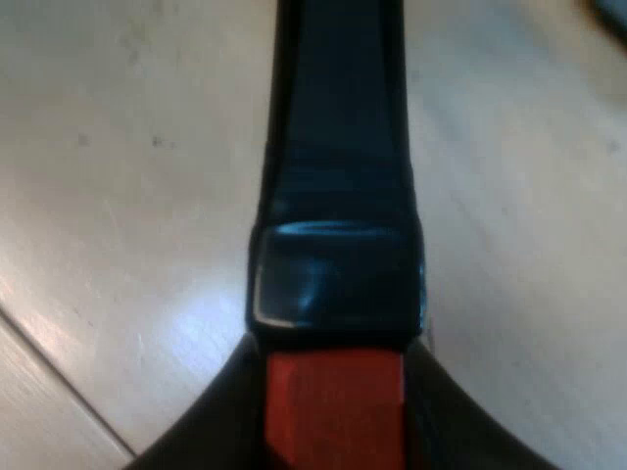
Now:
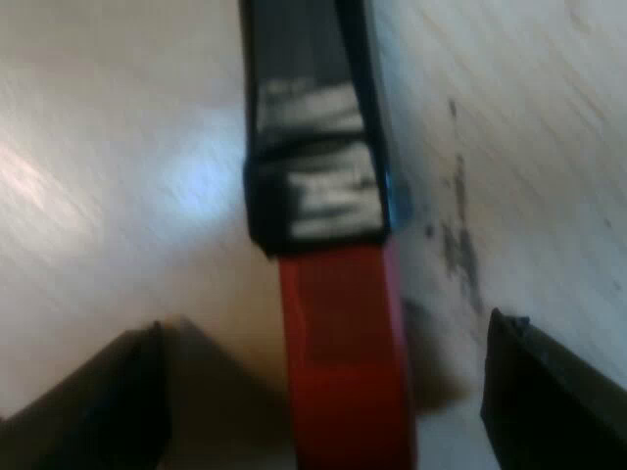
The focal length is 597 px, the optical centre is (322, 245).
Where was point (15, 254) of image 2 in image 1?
[163, 354]
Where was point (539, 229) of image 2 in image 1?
[459, 349]
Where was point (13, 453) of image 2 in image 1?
on the gripper
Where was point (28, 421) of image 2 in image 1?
on the gripper
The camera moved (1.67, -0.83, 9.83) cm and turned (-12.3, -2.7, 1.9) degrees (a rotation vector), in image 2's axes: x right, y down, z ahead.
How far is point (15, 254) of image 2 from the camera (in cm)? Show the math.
In image 1: (163, 354)
Lens distortion: small
Corrected for the turn = (163, 354) rotated by (12.3, 2.7, -1.9) degrees = (197, 229)
Shift in x = 197 − 15 = 182 px
Pixels from centre = 197 − 322 = -125 px
Depth = (focal length × move right − pixels from centre × move ahead) ÷ shift = (597 × 1.67 − (-125) × 9.83) ÷ 182 = (996.99 − (-1228.75)) ÷ 182 = 2225.74 ÷ 182 = 12.2 cm
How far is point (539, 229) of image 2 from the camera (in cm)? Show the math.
In image 1: (459, 349)
Lens distortion: small
Corrected for the turn = (459, 349) rotated by (12.3, 2.7, -1.9) degrees = (488, 215)
Shift in x = 488 − 539 = -51 px
Pixels from centre = 488 − 322 = 166 px
Depth = (focal length × move right − pixels from centre × move ahead) ÷ shift = (597 × 1.67 − 166 × 9.83) ÷ (-51) = (996.99 − 1631.78) ÷ (-51) = -634.79 ÷ (-51) = 12.4 cm
